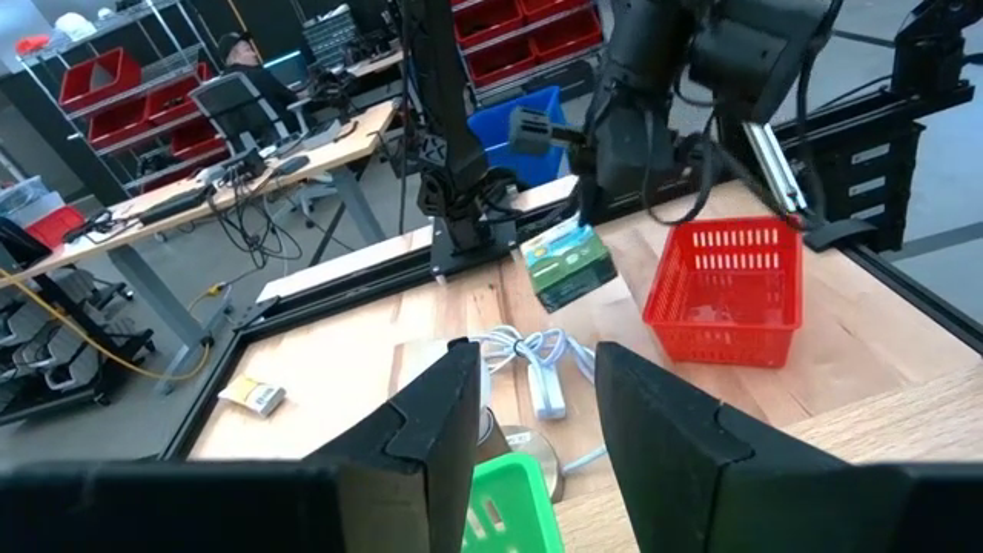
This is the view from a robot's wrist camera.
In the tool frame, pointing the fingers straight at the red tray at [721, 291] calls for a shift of 20.9 centimetres right and 11.9 centimetres down.
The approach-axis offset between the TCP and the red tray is 35.6 centimetres.
